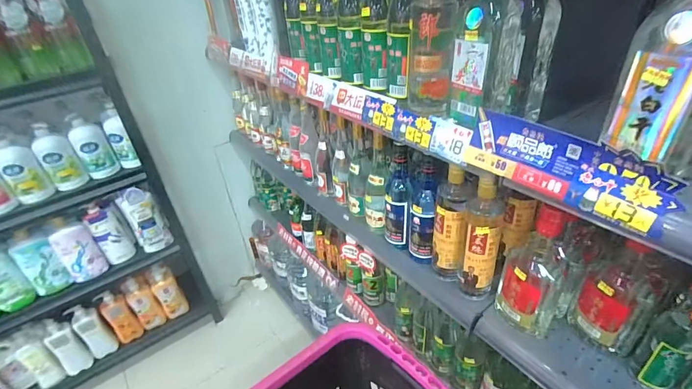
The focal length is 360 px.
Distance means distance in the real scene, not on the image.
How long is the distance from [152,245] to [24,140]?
52.0 cm

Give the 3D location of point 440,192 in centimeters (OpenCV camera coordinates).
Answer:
(17.5, -0.4, 67.7)

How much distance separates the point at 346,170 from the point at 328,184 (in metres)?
0.120

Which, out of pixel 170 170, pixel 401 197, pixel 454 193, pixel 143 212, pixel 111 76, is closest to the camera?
pixel 454 193

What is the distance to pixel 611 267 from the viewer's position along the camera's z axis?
22.75 inches

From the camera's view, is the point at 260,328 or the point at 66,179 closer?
the point at 66,179

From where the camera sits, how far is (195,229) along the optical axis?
5.300 ft

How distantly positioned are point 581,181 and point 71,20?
1.241m

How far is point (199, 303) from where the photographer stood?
1.694 metres

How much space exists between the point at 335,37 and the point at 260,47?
0.350 m

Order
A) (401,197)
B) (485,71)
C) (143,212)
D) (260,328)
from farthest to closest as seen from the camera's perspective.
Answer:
(260,328), (143,212), (401,197), (485,71)

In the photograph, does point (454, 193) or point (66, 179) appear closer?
point (454, 193)

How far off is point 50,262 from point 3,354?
48.4 centimetres

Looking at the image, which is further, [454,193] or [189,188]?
[189,188]

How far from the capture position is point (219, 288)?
5.851 ft

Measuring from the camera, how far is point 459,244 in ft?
2.228

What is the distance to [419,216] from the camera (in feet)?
2.423

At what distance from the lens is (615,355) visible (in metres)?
0.584

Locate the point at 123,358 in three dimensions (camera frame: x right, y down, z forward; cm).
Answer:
(-92.7, 68.6, 152.0)

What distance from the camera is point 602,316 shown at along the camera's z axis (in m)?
0.595

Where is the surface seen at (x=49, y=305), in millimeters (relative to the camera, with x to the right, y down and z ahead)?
(-1066, 401, 1312)

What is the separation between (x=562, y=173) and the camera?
43.8 centimetres

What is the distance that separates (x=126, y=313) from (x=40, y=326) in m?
0.268
